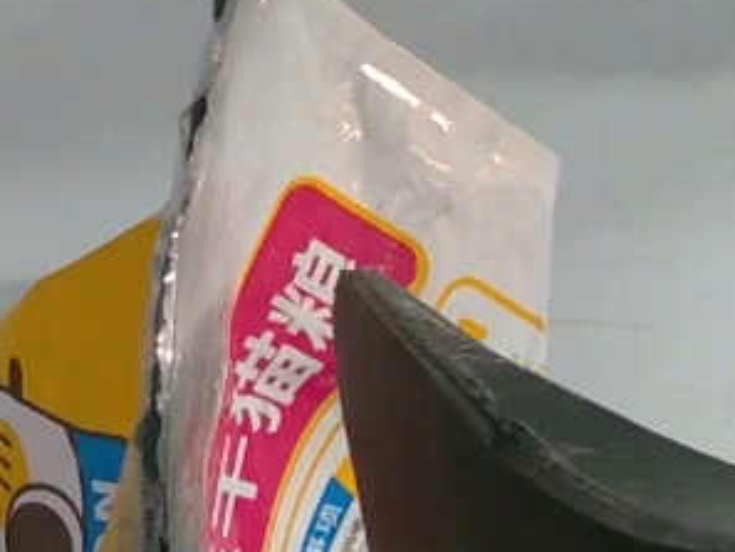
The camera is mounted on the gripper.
<question>which one closer to camera, the spot at pixel (451, 392) or the spot at pixel (285, 268)?</question>
<answer>the spot at pixel (451, 392)</answer>
<question>Estimate the distance that separates the spot at pixel (451, 392) and the spot at pixel (285, 268). Give it in inches.</question>
<answer>approximately 3.4 inches</answer>
<question>what is distance of the spot at pixel (223, 434) to the camera
Give it in inches.</question>
<answer>approximately 7.1 inches</answer>
<question>I'd like the distance from the camera to the spot at pixel (352, 313). Give it in inches.</question>
<answer>approximately 5.3 inches</answer>
